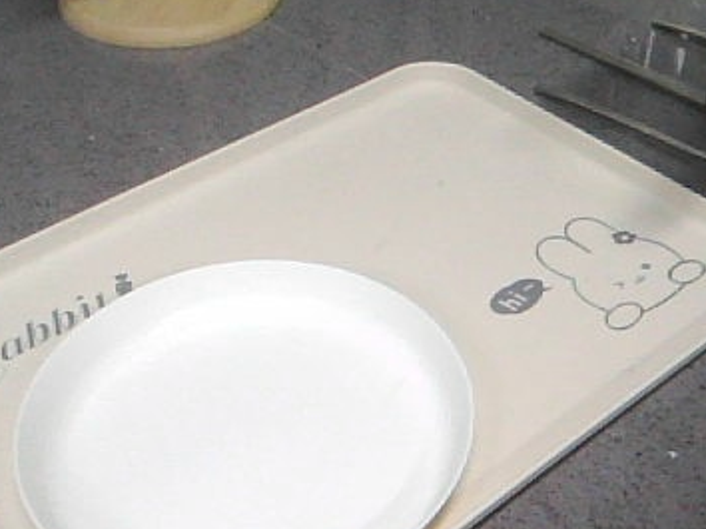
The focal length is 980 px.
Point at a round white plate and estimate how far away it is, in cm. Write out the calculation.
Position in the image: (252, 426)
Opposite edges: (16, 437), (471, 437)
Size in pixels = 471 - 16 = 455 px
Real size: about 18.1 cm
Depth = focal length * real size / size in pixels = 980 * 18.1 / 455 = 39.0 cm
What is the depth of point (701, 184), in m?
0.522
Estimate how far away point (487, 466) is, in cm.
39.8
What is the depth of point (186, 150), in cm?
55.5
